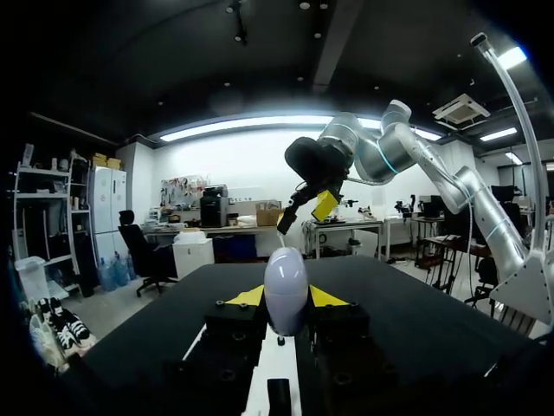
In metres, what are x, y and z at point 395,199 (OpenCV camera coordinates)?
(2.062, -0.363, 3.146)

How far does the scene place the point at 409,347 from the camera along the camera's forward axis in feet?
0.57

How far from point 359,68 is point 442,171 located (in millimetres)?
2864

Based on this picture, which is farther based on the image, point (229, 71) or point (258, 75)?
point (258, 75)

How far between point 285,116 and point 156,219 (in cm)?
303.2

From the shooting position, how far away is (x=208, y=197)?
8.467 ft

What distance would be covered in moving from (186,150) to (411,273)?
4.50m

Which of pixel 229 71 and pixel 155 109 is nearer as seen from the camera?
pixel 229 71

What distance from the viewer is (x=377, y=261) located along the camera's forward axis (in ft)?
1.98

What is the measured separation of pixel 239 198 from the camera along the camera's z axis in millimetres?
3062

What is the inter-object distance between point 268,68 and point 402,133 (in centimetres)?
294.1

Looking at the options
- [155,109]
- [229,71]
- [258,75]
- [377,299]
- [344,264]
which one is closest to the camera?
[377,299]

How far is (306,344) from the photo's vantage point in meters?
0.23

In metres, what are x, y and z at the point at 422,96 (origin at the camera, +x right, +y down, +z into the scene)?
(2.680, -2.450, 2.310)

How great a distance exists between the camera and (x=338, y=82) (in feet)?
8.09

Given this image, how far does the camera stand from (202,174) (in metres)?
3.08

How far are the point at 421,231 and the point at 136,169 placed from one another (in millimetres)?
5526

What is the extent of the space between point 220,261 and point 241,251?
14.14 inches

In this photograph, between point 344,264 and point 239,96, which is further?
point 239,96

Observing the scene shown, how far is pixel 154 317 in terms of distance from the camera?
0.26m

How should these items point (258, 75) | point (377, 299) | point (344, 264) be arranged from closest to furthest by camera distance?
point (377, 299) → point (344, 264) → point (258, 75)

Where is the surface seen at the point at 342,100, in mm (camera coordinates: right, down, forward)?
(986, -2218, 2811)

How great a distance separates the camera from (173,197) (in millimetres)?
3064
